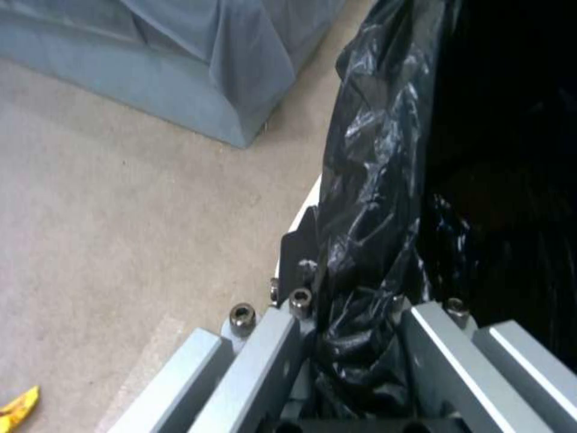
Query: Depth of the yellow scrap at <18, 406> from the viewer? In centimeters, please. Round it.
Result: 45 cm
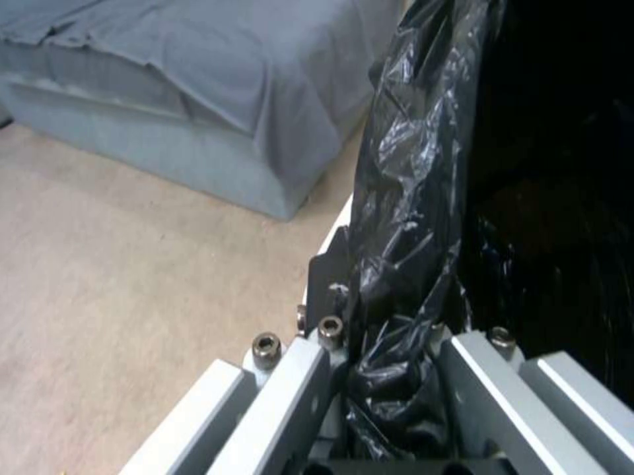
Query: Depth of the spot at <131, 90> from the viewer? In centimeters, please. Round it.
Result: 73 cm
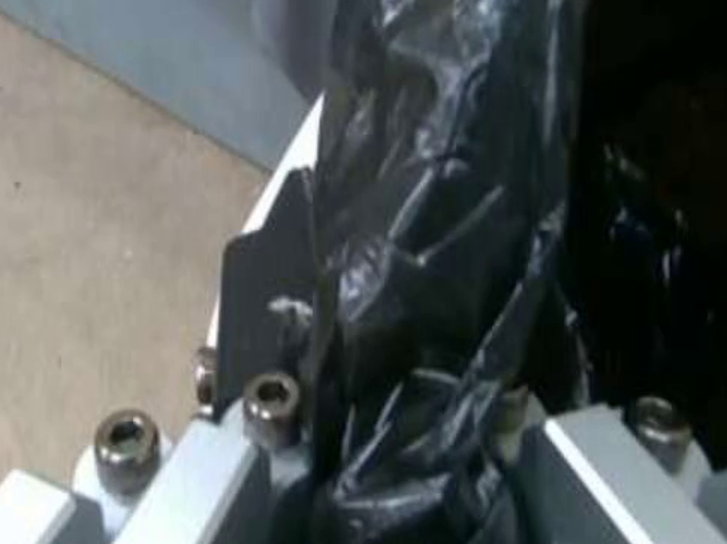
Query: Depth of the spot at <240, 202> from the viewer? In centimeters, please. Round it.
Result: 64 cm
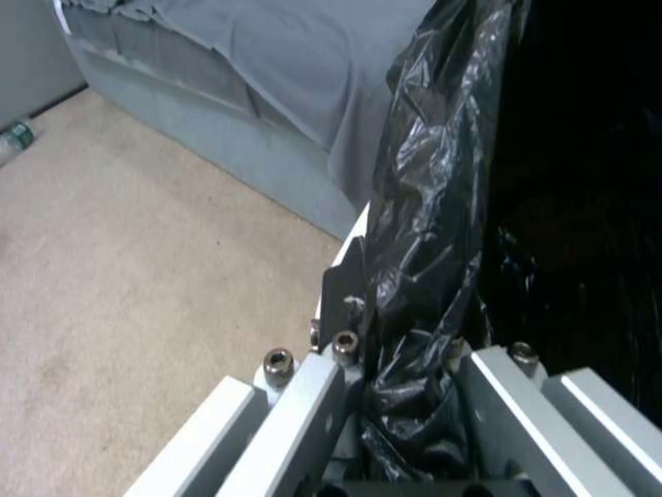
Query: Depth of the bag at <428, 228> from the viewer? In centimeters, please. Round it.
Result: 9 cm
